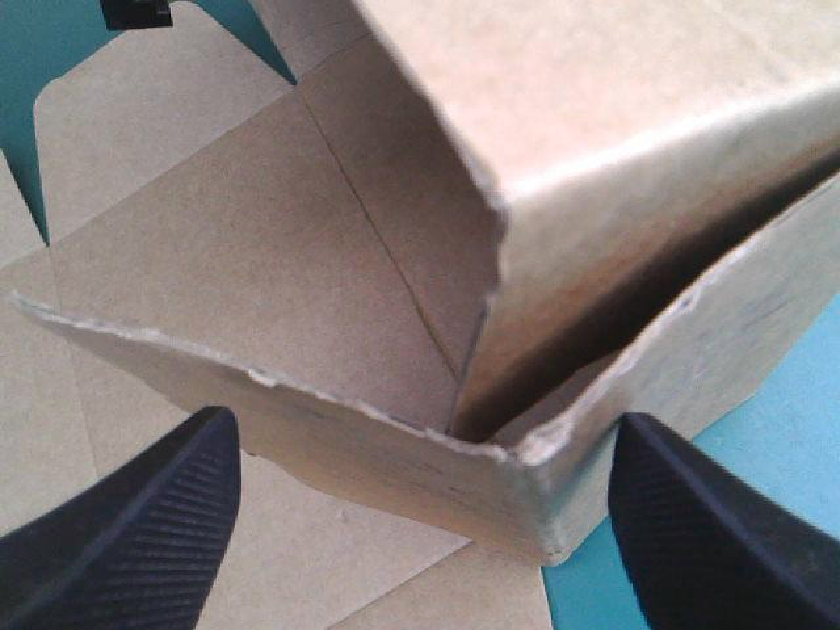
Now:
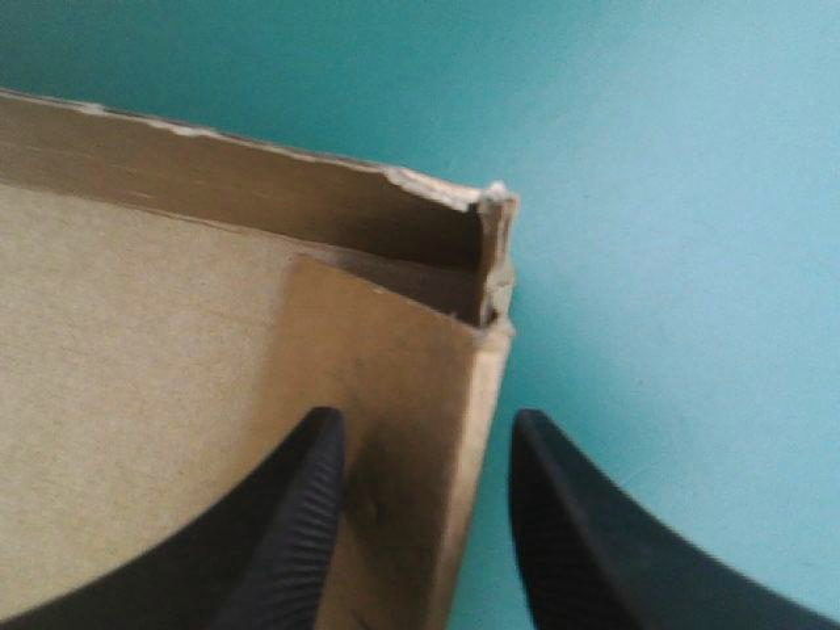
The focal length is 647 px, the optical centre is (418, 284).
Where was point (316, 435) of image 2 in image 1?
on the gripper
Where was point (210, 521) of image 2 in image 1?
on the gripper
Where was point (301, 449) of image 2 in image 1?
on the gripper
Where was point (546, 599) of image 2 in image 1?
on the gripper
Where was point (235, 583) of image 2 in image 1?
on the gripper
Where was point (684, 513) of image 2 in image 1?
out of view
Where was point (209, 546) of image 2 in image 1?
on the gripper
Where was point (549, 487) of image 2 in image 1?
on the gripper
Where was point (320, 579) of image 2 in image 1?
on the gripper
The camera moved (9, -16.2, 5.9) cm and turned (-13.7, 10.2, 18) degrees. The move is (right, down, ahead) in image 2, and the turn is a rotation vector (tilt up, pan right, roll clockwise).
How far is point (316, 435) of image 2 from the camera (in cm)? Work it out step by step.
Match in image 1: it moves with the camera, so can't triangulate
Depth by eye ≈ 10.4 cm
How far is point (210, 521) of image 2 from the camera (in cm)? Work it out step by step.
Match in image 1: it moves with the camera, so can't triangulate
Depth by eye ≈ 8.0 cm
